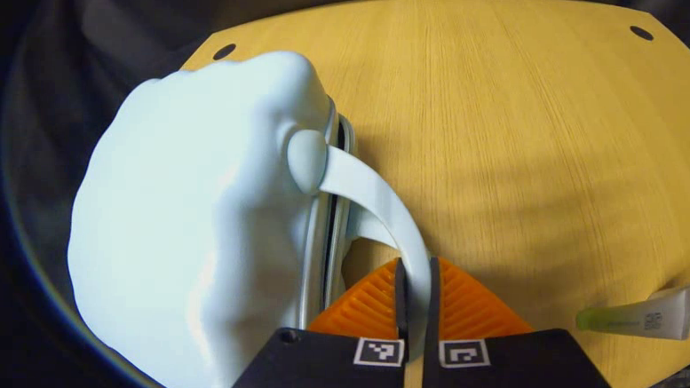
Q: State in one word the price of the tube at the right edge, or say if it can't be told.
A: Unknown
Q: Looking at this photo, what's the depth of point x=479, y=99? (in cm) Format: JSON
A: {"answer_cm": 26.0}
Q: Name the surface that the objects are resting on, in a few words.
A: A light wooden tabletop
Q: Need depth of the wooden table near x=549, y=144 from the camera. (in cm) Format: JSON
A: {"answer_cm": 21.3}
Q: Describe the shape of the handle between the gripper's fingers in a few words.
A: A curved, arched strap
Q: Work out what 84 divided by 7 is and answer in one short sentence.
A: 84 divided by 7 is 12.
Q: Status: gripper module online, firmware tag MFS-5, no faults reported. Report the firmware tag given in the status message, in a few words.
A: Firmware tag MFS-5
